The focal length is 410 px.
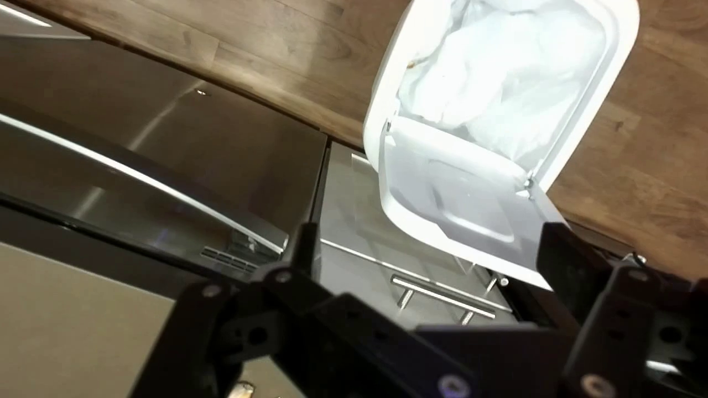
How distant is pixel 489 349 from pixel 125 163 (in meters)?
0.377

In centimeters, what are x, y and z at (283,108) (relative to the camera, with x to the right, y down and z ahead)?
(-20.8, -26.5, 116.8)

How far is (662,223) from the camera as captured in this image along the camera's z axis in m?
1.341

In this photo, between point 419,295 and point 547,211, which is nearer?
point 419,295

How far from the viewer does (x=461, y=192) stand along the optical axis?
1.759ft

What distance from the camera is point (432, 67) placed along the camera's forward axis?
0.815 metres

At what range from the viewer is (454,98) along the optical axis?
0.803m

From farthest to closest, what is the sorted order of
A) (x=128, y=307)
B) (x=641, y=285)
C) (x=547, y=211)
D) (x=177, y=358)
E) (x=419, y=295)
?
(x=547, y=211) > (x=419, y=295) > (x=128, y=307) > (x=641, y=285) > (x=177, y=358)

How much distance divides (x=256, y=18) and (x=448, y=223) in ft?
2.976

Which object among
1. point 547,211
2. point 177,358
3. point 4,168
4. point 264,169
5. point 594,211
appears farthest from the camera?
point 594,211

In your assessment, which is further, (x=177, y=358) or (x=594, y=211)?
(x=594, y=211)

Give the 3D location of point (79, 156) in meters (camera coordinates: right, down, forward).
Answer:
(-0.266, -0.043, 0.392)

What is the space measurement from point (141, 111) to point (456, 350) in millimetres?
701

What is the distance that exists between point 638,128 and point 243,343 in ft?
4.693

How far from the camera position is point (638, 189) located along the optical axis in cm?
129.0

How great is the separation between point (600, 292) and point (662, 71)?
4.455ft

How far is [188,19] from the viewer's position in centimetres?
108.3

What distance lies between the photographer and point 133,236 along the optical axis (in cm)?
35.3

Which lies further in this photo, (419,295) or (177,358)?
(419,295)

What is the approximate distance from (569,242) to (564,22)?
25.62 inches

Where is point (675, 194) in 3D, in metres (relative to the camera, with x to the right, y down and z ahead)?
(1.022, -0.020, 1.301)

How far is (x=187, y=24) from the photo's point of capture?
3.568ft

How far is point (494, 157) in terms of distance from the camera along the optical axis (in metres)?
0.671
